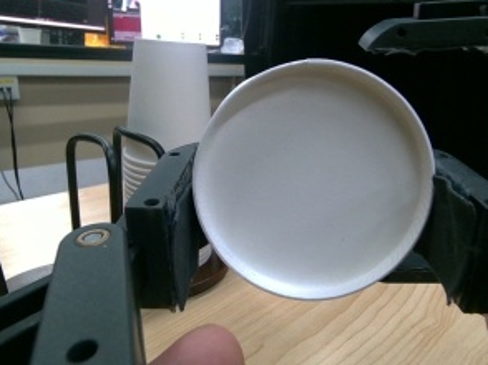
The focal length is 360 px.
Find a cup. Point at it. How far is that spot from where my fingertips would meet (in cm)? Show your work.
Where the fingertips would meet: at (297, 189), depth ≈ 11.4 cm
Cup: at (314, 175), depth ≈ 9.1 cm
Ahead = object depth − fingertip depth = 9.1 − 11.4 = -2.3 cm
Right of the fingertips ≈ 0.2 cm
Down from the fingertips ≈ -0.5 cm
Straight-line distance = √(ahead² + right² + down²) = √((-2.3)² + 0.2² + (-0.5)²) = 2.4 cm
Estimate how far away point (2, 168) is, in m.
1.31
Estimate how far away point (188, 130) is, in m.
0.27
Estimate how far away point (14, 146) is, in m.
1.31
